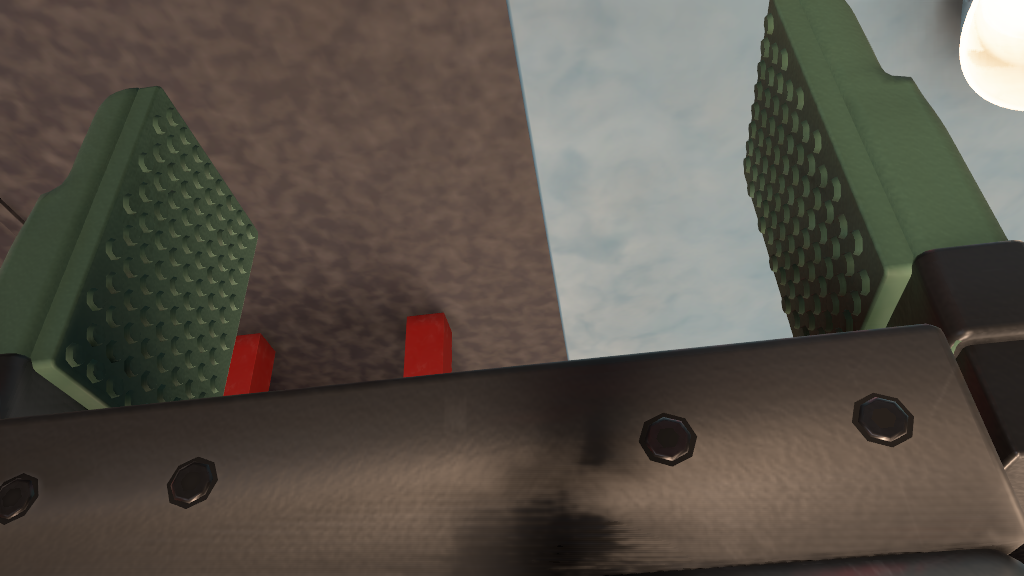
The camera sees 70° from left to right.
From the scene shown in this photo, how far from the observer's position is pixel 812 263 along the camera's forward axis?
102mm

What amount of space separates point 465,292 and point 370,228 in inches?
12.73

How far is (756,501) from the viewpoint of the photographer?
59mm

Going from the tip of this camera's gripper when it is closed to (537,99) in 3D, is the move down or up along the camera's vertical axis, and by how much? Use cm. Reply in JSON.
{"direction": "up", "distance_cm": 6.8}

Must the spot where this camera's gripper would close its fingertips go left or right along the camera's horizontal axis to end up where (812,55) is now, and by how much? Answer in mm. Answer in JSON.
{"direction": "right", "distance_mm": 47}

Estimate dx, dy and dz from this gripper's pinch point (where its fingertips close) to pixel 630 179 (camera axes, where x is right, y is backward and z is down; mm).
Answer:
(74, -293, -35)

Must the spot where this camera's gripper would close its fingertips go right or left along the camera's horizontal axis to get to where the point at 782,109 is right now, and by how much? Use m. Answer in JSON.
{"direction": "right", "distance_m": 0.045}

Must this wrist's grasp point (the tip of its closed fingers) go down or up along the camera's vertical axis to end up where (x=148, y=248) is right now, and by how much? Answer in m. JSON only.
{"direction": "down", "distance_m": 0.022}

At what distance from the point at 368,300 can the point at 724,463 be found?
72.45 inches

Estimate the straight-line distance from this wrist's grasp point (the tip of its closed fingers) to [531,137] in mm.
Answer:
271

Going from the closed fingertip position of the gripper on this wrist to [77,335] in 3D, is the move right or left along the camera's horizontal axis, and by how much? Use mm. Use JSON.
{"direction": "left", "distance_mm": 48}

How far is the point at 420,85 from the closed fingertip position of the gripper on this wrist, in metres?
1.252

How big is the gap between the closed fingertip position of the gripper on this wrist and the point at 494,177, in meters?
1.407

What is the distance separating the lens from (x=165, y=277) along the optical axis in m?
0.112

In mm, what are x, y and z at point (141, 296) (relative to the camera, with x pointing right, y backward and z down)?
(-54, -107, 1)

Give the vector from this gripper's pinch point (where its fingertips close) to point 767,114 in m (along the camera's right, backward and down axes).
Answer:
(0.047, 0.011, 0.000)

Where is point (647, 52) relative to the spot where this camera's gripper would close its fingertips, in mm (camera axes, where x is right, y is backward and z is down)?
(71, -223, -85)

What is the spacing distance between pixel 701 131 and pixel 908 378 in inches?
13.75

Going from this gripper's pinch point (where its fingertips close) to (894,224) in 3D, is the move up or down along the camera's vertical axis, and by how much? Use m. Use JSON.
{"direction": "down", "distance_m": 0.020}

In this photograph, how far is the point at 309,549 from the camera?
6.2 cm
